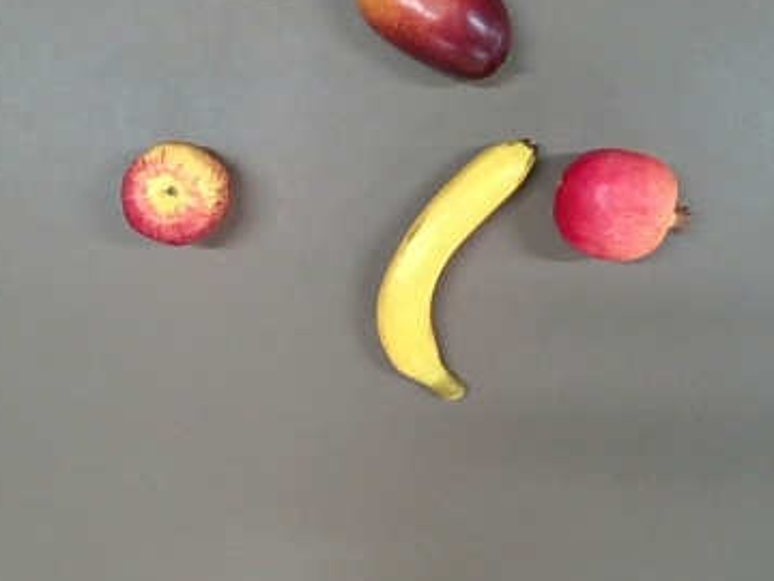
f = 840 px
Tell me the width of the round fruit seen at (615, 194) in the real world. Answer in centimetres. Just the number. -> 7.8
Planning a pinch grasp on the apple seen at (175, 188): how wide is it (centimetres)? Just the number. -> 7.2
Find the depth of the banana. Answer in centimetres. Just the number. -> 56.7
